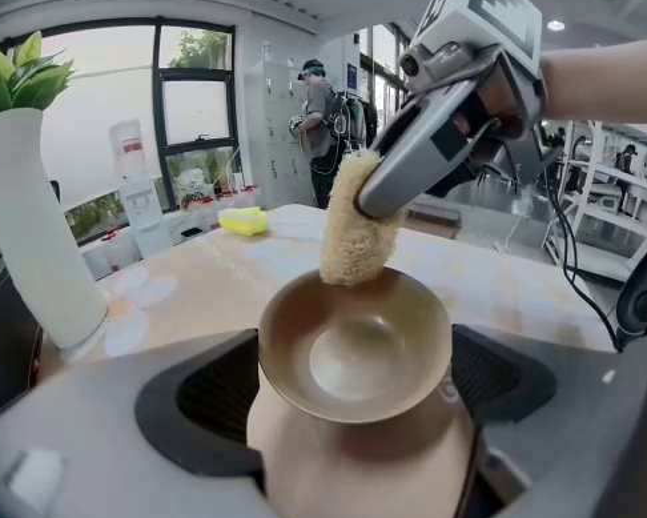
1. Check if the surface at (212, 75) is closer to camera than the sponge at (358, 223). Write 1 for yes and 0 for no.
0
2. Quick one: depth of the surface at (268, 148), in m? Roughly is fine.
Roughly 1.95 m.
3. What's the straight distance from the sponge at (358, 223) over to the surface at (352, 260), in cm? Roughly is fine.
The distance is about 3 cm.
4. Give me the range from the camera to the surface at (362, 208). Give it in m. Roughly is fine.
0.12 m.
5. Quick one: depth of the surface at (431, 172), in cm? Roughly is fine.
It's about 10 cm away.
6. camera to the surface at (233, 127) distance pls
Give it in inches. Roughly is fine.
About 85 in.
